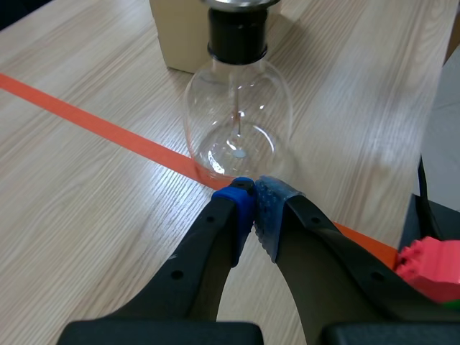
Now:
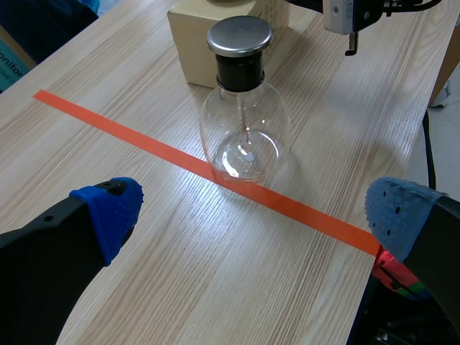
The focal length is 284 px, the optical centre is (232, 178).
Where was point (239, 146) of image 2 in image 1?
[228, 141]
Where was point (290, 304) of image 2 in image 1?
[293, 332]
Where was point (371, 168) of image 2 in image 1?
[379, 168]
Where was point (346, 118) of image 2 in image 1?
[347, 113]
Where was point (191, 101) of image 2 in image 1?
[171, 88]
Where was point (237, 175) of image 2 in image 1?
[225, 173]
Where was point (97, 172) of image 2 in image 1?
[53, 166]
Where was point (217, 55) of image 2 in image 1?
[211, 11]
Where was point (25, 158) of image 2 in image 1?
out of view
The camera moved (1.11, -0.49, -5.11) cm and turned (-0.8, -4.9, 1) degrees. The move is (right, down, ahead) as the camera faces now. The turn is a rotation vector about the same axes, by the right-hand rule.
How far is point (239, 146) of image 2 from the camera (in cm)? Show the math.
Same point in image 1: (228, 141)
Lens distortion: small
Without the rotation = (228, 141) rotated by (0.8, 4.9, -1) degrees = (252, 137)
Shift in x = 252 - 239 = 13 px
Pixels from centre = 252 - 232 = 20 px
Depth = (focal length * move right - pixels from centre * move ahead) / shift = (284 * 1.11 - 20 * (-5.11)) / 13 = (315.24 - (-102.2)) / 13 = 417.44 / 13 = 32.1 cm
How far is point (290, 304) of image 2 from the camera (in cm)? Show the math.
Same point in image 1: (293, 332)
Lens distortion: small
Without the rotation = (293, 332) rotated by (0.8, 4.9, -1) degrees = (321, 329)
Shift in x = 321 - 290 = 31 px
Pixels from centre = 321 - 232 = 89 px
Depth = (focal length * move right - pixels from centre * move ahead) / shift = (284 * 1.11 - 89 * (-5.11)) / 31 = (315.24 - (-454.79)) / 31 = 770.03 / 31 = 24.8 cm
